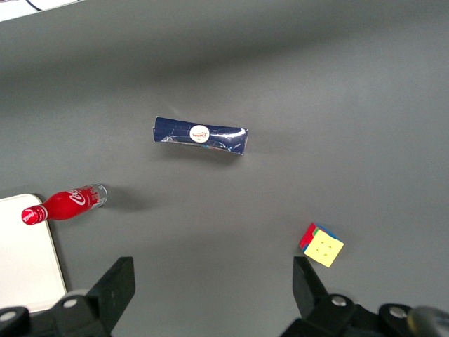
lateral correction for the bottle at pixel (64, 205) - left
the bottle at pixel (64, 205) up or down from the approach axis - down
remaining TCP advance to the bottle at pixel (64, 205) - 30.8 centimetres
